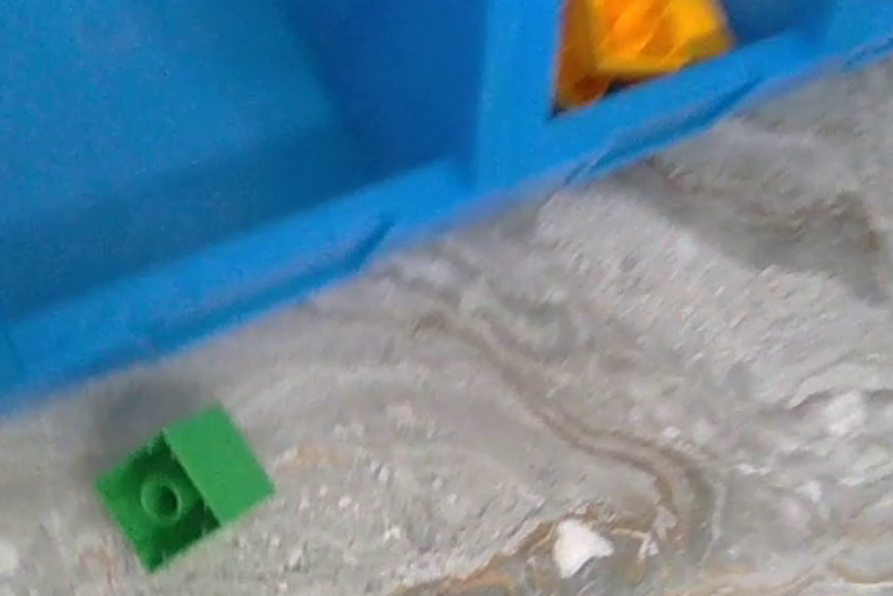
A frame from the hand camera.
Q: Would you say the green lego at (192,479) is narrower than 2.6 centimetres? Answer yes or no.
A: no
Q: Picture-wise, does getting the blue bin at (133,85) to the green lego at (192,479) require moving it down or up?
A: down
